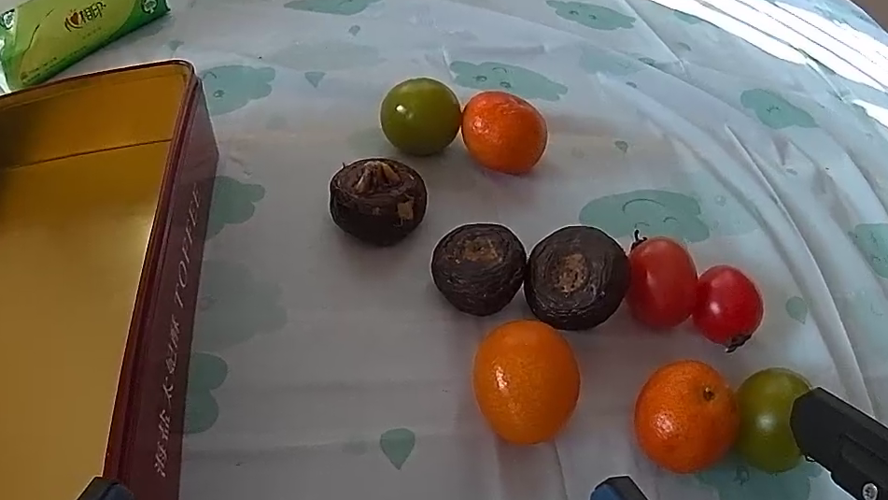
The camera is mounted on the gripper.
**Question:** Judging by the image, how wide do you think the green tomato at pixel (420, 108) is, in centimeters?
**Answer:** About 4 cm

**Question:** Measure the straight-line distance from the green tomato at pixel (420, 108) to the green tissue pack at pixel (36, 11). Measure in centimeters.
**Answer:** About 27 cm

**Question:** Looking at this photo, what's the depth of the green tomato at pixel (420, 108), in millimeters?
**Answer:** About 242 mm

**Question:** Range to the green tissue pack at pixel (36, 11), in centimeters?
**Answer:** About 29 cm

